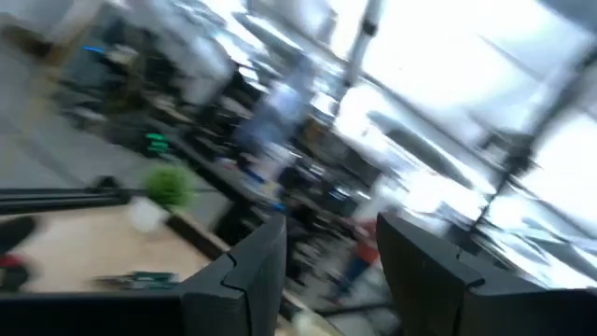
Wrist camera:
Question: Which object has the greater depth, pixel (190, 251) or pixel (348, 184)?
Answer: pixel (348, 184)

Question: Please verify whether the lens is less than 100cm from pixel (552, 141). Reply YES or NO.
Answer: NO.

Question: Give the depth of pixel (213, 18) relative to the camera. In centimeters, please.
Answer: 386

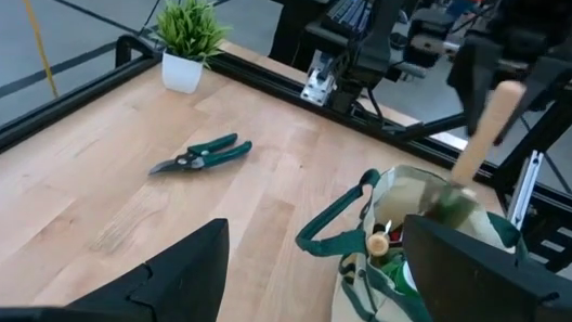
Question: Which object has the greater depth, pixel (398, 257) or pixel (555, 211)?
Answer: pixel (555, 211)

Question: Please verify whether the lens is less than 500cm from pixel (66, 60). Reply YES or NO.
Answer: YES.

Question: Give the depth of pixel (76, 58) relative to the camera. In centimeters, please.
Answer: 238

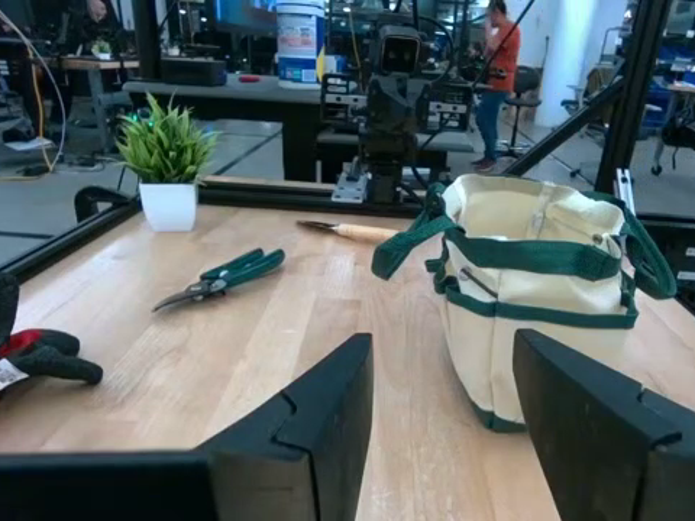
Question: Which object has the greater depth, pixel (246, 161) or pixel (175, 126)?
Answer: pixel (246, 161)

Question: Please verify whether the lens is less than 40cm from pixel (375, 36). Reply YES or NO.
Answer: NO.

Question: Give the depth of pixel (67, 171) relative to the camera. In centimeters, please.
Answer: 450

